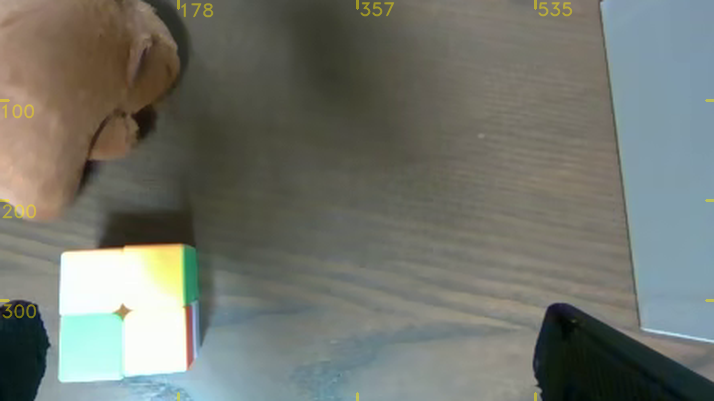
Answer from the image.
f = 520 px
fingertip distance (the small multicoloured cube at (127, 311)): 13.0 centimetres
